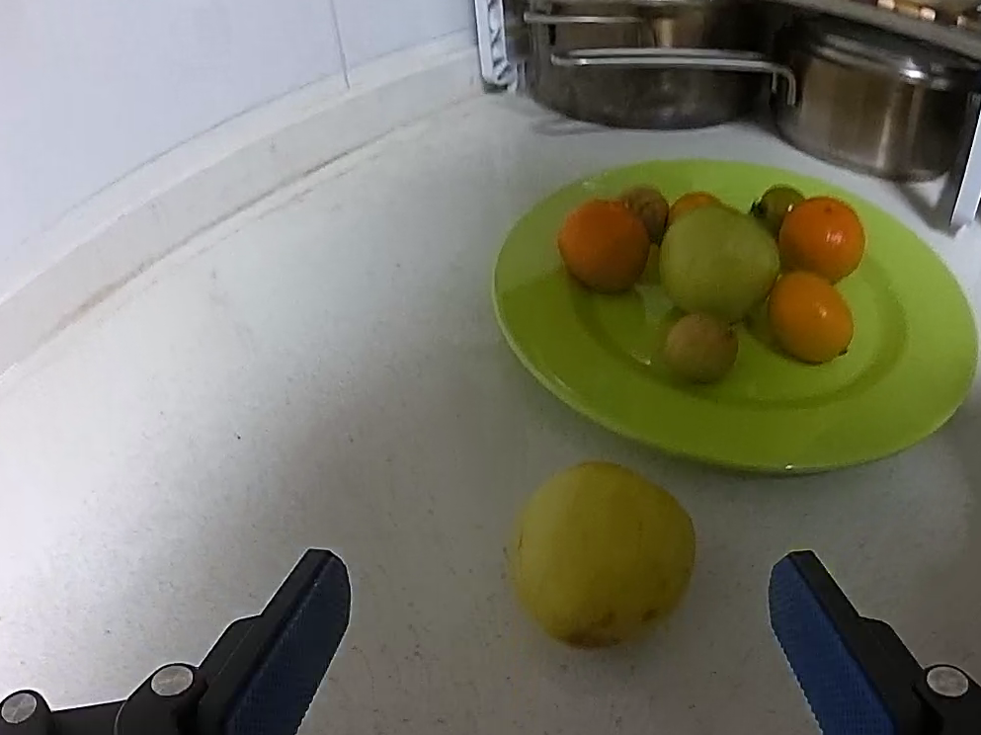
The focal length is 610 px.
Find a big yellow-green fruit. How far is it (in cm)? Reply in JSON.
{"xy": [604, 554], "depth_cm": 14.1}
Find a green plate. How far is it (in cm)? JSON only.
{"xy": [883, 406], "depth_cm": 20.4}
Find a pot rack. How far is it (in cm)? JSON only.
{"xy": [745, 50], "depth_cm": 37.6}
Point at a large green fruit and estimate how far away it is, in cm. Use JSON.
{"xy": [717, 263], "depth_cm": 22.5}
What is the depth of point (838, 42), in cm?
31.7
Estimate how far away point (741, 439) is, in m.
0.20
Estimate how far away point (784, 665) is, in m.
0.16
